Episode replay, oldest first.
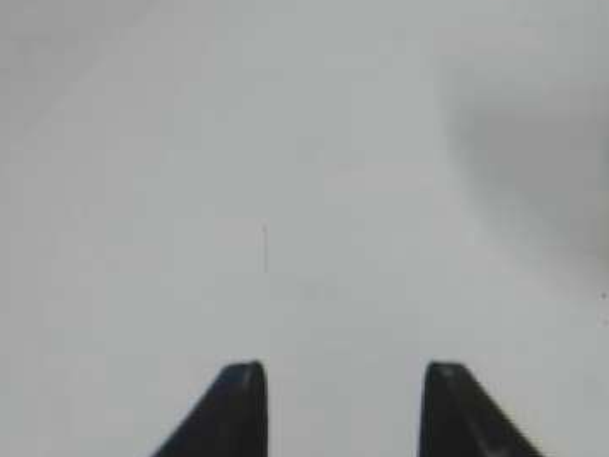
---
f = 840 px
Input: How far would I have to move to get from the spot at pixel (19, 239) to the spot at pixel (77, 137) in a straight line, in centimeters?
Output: 9.1
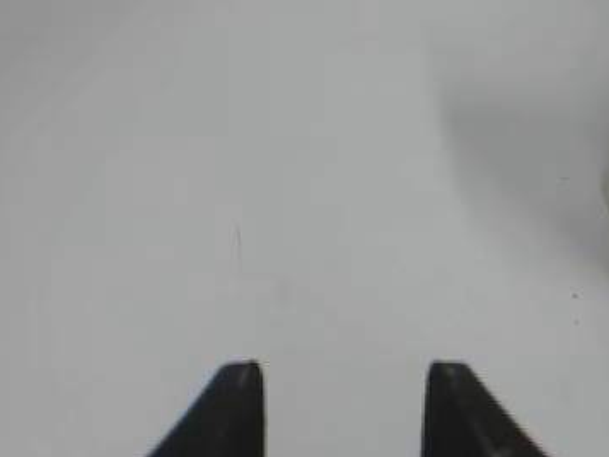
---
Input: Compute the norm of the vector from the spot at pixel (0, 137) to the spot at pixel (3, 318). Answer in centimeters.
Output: 14.9
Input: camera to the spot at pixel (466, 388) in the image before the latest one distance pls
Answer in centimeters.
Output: 10.6
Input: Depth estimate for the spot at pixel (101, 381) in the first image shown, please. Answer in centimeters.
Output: 42.4
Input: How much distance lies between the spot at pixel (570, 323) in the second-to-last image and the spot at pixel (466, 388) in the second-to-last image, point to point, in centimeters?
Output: 36.5
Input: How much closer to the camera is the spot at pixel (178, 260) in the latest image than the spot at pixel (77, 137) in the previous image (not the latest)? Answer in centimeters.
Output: 7.5
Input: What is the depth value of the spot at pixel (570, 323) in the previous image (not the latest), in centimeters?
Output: 44.9
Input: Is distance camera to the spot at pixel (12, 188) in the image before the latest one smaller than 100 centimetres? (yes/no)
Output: Yes
